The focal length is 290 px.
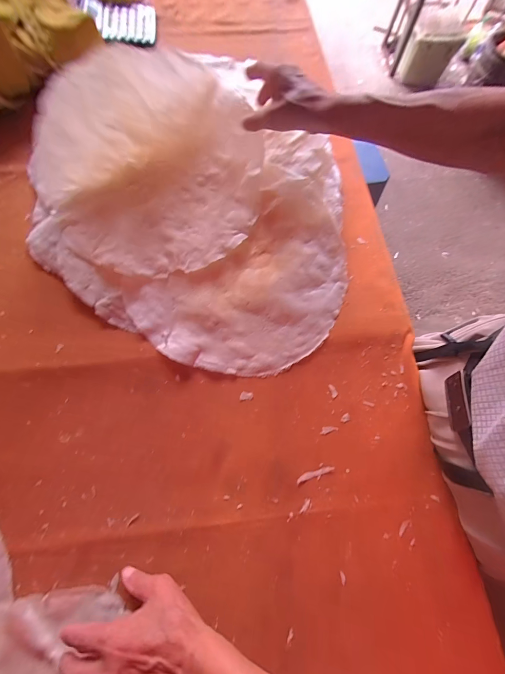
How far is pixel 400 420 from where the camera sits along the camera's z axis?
0.426 m

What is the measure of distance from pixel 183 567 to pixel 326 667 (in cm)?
19.5

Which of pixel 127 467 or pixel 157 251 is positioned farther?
pixel 157 251

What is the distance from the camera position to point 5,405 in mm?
403

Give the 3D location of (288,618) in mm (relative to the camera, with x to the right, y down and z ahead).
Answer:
(43, 338, 346)

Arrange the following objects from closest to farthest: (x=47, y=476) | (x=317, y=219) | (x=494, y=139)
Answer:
(x=494, y=139), (x=47, y=476), (x=317, y=219)

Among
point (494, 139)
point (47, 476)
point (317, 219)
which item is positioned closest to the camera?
point (494, 139)

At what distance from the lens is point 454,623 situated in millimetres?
356

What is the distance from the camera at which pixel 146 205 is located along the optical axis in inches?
18.15

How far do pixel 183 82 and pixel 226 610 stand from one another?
0.762m

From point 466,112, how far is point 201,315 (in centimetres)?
40.0

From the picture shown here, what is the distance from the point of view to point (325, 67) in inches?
30.21

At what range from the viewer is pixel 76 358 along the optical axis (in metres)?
0.426

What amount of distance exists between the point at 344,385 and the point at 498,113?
35.5cm

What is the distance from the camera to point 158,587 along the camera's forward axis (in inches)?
12.24

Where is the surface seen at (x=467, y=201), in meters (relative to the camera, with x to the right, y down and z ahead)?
(1.258, -0.790, 1.684)

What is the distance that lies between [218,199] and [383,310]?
0.324 metres

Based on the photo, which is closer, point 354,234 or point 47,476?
point 47,476

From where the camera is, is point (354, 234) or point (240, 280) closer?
point (240, 280)

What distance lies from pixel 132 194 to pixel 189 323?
0.238 m

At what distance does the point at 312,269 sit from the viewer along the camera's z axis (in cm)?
47.2

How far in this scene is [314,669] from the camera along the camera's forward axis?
0.326m

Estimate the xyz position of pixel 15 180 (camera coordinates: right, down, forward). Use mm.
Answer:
(-455, -300, 553)
